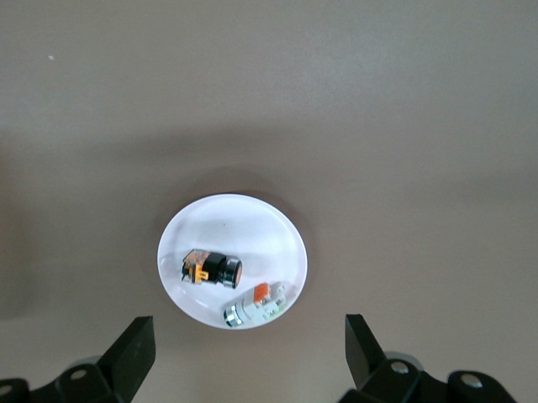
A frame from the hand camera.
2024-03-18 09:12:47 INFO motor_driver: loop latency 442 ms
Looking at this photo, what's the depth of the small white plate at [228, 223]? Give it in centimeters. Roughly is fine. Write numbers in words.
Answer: forty centimetres
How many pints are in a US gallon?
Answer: There are 8 pints in a US gallon.
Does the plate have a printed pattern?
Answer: No, the plate looks plain, with no printed pattern.
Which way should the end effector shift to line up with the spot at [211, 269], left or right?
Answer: left
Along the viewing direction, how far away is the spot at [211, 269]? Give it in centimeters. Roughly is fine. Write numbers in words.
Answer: thirty-eight centimetres
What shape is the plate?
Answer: The plate is round.
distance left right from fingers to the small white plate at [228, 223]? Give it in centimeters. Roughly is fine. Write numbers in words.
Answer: four centimetres left
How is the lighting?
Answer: The lighting is soft and rather dim, with faint shadows on the surface.
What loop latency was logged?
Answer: 442 ms
